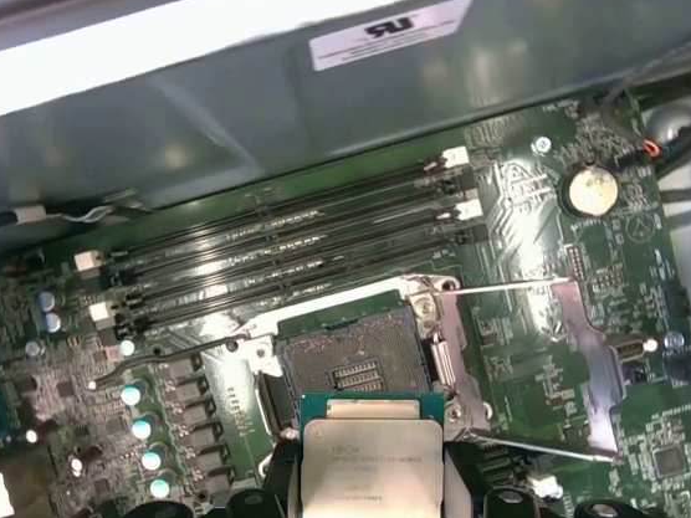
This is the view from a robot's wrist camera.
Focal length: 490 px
depth to pixel (x=654, y=200)	20.7 centimetres
distance camera to the cpu at (x=369, y=482)	14.8 centimetres
the open socket at (x=351, y=367) distance to camera	20.6 centimetres
